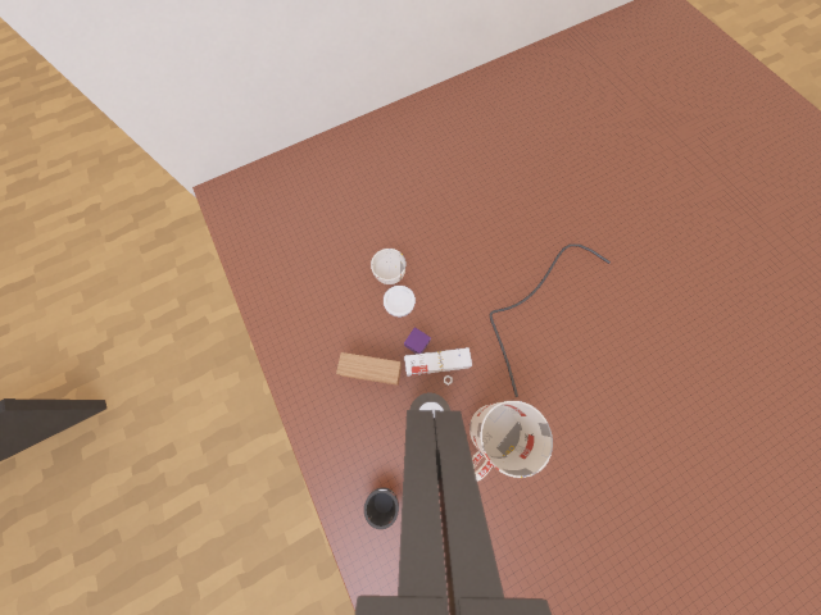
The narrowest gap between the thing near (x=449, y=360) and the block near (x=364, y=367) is 0.7 centimeters.
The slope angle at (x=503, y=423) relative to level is 0 deg.
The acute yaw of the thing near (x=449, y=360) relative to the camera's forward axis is 87 deg.
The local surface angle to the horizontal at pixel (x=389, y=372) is 0 deg.
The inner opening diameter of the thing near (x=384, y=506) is 3.9 centimeters.
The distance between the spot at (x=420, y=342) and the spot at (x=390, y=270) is 14.3 centimeters.
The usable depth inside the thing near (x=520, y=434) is 10.3 centimeters.
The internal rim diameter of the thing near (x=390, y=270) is 5.4 centimeters.
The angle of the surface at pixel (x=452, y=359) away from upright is 90 deg.
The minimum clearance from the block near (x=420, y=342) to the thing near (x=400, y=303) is 3.0 centimeters.
